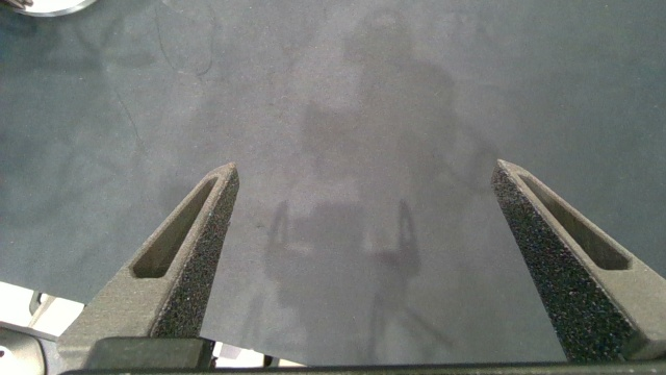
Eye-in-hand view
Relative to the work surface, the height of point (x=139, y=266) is 21cm.
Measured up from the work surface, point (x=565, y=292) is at 21cm.
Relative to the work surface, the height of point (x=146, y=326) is 22cm.
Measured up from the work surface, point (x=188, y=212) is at 19cm.
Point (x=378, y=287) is 0cm above the work surface.
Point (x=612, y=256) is 21cm above the work surface.
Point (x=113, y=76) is 0cm above the work surface.
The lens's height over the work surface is 29cm.
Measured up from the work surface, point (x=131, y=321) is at 22cm.
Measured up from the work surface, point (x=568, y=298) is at 21cm.
